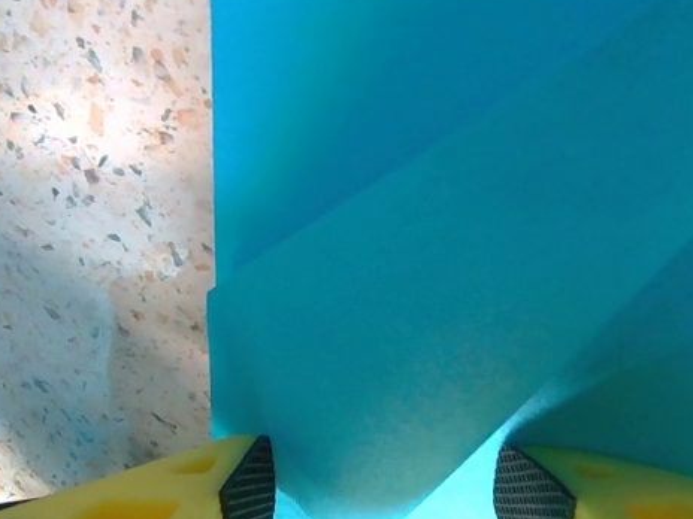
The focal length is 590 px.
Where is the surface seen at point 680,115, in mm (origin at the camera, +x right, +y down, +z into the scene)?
(35, -15, 58)

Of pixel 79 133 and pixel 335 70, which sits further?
pixel 79 133

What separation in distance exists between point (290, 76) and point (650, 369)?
0.06 m

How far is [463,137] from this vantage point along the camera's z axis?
0.226ft

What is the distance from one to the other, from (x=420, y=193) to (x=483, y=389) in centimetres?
3.0

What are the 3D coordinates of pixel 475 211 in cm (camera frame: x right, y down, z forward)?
(1.6, -0.6, 7.1)

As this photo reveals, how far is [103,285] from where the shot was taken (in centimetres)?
11.8

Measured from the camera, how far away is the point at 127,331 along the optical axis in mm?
121

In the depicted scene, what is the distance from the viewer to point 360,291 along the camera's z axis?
0.08 meters

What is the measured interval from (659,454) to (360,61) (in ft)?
0.21

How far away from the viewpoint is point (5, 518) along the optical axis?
68 mm

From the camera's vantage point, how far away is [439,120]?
0.07m

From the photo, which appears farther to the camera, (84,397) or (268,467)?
(84,397)

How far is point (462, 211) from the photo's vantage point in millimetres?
72

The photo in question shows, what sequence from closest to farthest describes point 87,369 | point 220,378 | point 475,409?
point 475,409
point 220,378
point 87,369

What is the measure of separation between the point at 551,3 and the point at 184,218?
0.218 feet

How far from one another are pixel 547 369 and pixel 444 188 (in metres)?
0.03

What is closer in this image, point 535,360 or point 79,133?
point 535,360

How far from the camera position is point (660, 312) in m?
0.07

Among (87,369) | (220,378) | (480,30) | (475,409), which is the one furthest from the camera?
(87,369)

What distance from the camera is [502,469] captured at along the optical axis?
0.09 meters

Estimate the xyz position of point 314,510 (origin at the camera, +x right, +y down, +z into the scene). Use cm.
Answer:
(-0.6, 4.6, 10.8)

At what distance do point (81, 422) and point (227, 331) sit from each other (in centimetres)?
6.9
